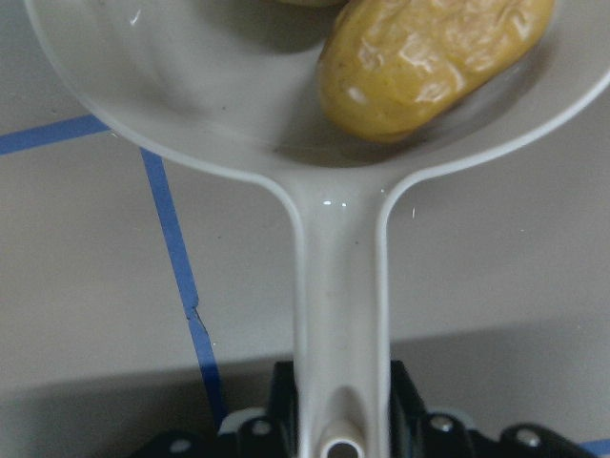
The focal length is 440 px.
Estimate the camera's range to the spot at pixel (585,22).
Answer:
~14.8 cm
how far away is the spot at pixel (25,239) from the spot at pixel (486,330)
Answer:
~25.9 cm
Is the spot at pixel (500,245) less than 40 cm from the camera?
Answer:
yes
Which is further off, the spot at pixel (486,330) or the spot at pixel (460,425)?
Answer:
the spot at pixel (486,330)
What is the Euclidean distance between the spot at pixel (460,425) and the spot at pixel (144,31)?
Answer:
~18.6 cm
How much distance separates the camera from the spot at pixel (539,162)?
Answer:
~22.2 cm
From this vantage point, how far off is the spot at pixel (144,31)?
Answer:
~18.7 cm
